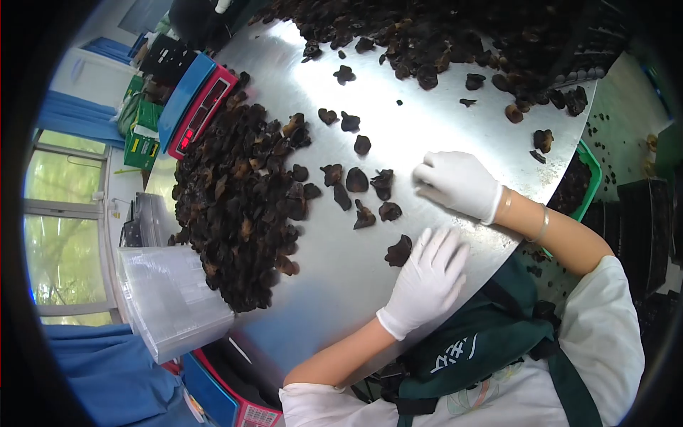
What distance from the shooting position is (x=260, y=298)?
1.263ft

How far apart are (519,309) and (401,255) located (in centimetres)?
26.0

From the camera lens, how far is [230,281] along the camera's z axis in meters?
0.394

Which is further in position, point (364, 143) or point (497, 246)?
point (364, 143)

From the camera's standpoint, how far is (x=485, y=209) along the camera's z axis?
24.5 centimetres

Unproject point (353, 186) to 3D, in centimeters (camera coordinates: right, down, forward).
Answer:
(-0.7, -4.7, 33.6)

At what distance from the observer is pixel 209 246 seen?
1.248ft

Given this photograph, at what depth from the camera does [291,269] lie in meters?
0.368

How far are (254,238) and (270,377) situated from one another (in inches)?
14.06

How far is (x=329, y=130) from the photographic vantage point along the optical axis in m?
0.367

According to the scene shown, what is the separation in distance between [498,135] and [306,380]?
49.9 centimetres

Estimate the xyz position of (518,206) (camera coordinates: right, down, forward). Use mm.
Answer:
(209, -13, 227)

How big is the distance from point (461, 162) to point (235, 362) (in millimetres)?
655

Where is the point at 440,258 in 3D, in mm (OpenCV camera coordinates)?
(108, 53, 264)

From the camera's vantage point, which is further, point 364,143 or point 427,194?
point 364,143

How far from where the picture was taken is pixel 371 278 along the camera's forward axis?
1.087 feet

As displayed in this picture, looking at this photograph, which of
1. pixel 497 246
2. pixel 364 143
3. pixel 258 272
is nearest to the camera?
pixel 497 246

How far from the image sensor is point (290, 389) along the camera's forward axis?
0.252 metres

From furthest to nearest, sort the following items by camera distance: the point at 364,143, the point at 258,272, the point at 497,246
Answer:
the point at 258,272, the point at 364,143, the point at 497,246

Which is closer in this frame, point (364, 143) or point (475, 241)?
point (475, 241)

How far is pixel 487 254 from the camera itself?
280 millimetres

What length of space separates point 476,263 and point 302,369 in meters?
0.322

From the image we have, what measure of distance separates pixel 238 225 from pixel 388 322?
0.326 m
